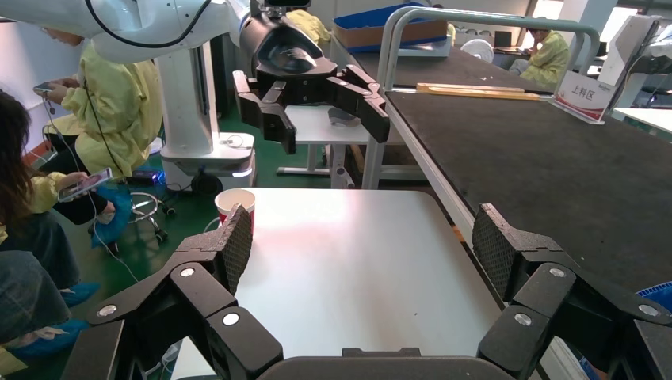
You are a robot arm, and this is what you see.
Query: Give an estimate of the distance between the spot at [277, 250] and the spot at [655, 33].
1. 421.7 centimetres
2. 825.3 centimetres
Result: 1
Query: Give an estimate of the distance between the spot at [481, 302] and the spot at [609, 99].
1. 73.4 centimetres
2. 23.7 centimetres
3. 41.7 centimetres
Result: 1
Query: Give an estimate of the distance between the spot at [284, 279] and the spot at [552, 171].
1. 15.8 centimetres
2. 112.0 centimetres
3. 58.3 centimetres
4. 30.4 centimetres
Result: 3
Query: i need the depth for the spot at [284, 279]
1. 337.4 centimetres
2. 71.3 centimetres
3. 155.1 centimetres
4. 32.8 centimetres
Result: 2
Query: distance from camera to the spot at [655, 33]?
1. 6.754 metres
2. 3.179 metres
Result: 2
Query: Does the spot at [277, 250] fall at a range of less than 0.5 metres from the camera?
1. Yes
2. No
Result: 2
